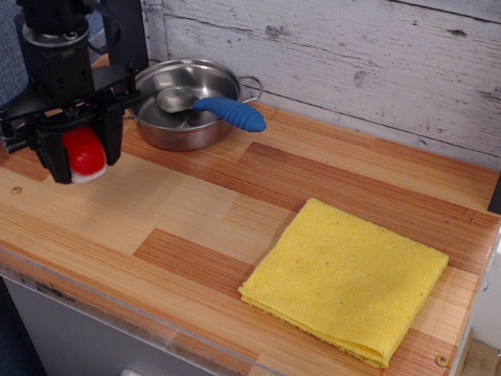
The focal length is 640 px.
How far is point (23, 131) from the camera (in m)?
0.418
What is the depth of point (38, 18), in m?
0.376
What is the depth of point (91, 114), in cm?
44.0
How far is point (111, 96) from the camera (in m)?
0.441
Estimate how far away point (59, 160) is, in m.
0.434
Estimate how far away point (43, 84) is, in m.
0.414
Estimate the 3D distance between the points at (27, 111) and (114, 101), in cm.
6.1
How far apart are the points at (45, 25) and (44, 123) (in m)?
0.067
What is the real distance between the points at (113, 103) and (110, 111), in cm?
0.6
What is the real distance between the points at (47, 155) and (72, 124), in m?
0.028
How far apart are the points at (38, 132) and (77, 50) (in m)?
0.059
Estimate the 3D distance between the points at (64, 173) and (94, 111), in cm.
4.8
